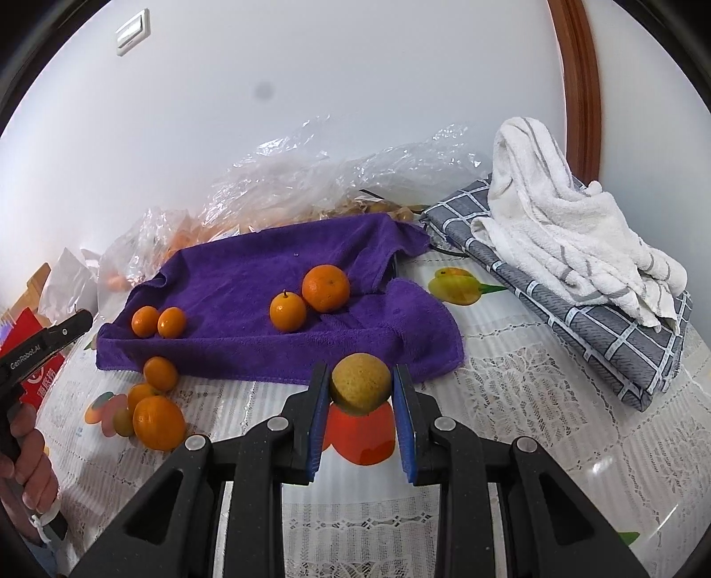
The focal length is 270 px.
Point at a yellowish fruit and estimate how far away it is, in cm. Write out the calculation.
Pixel: (361, 382)
Edge pixels: (338, 405), (382, 361)
Size in pixels = sqrt((382 - 338)^2 + (405 - 361)^2) = 62 px
True size: about 2.6 cm
Depth = focal length * true size / size in pixels = 270 * 2.6 / 62 = 11.3 cm
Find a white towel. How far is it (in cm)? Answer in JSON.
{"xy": [571, 239], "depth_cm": 17.7}
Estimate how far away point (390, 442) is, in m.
0.143
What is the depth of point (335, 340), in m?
0.169
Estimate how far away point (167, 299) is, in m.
0.308
